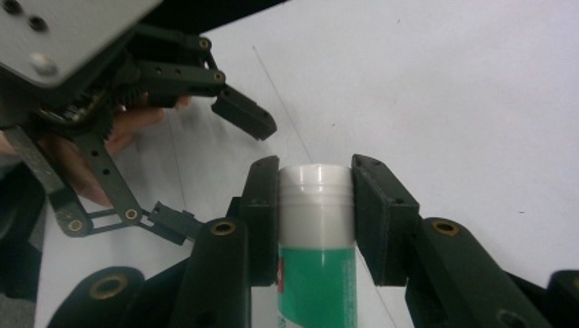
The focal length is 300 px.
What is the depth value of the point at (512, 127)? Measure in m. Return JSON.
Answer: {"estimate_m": 0.189}
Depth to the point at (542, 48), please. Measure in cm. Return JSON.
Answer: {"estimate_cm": 21.7}
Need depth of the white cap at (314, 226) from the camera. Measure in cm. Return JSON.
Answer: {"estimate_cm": 7.4}
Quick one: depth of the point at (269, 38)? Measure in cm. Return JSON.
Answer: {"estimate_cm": 28.1}
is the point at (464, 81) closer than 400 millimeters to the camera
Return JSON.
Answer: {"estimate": true}
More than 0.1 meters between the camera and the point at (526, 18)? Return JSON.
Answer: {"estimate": true}
